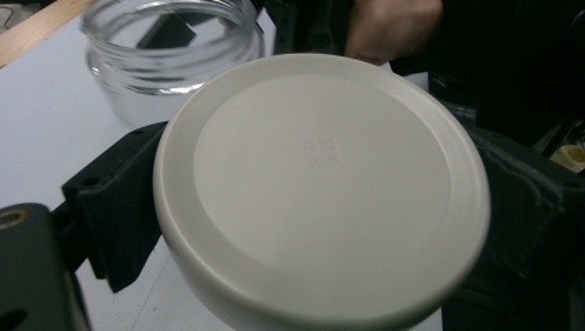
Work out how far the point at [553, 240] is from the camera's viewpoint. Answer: approximately 6.6 cm
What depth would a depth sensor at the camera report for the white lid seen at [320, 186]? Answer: approximately 7.3 cm
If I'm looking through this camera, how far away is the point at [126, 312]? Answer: approximately 20.1 cm
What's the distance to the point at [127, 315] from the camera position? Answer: approximately 20.0 cm
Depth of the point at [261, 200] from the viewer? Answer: approximately 7.0 cm
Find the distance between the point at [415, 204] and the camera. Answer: approximately 7.1 cm
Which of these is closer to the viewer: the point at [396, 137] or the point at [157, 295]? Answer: the point at [396, 137]
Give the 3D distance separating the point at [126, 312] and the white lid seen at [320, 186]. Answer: approximately 20.0 cm
